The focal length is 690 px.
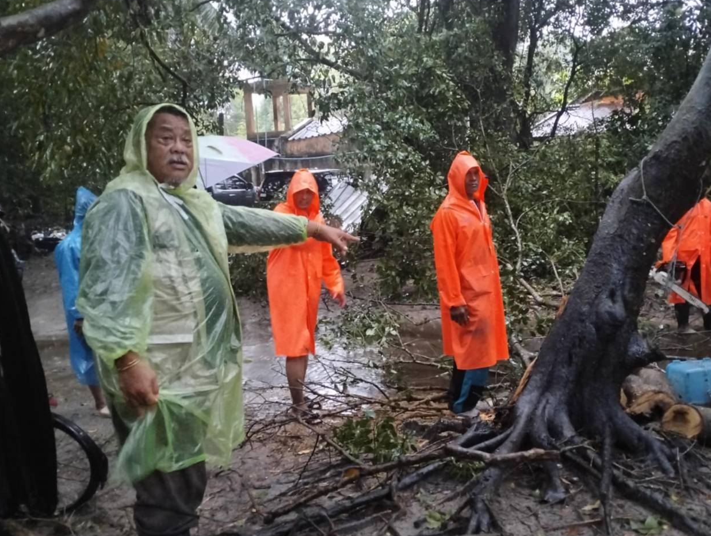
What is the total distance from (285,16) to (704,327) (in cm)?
597

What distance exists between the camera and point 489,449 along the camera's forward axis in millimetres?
3794

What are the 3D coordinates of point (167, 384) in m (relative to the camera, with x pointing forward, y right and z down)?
(2.53, -0.69, 0.42)

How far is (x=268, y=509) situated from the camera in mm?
3755

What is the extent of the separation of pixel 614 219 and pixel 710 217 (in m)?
4.07

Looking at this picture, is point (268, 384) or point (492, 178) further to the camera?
point (492, 178)

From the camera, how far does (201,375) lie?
104 inches

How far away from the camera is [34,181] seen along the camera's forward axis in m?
15.6

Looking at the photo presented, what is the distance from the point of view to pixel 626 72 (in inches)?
475

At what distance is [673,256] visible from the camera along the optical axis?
579 cm

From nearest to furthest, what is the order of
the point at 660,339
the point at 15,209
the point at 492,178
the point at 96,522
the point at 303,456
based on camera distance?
the point at 96,522
the point at 303,456
the point at 660,339
the point at 492,178
the point at 15,209

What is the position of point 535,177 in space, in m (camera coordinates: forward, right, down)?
(9.73, 2.56, -1.29)

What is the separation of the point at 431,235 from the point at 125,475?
18.8 ft

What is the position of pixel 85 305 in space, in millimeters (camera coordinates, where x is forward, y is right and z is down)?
(2428, -938, 130)

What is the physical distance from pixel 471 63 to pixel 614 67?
126 inches

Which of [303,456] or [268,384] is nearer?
[303,456]

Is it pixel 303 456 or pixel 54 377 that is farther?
pixel 54 377

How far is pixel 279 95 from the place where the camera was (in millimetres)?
27858

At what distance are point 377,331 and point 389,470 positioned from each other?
8.75ft

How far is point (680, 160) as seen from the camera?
3.92m

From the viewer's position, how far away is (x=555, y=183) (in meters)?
9.88

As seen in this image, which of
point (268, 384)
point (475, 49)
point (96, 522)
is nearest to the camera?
point (96, 522)

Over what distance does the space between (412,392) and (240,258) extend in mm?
4528
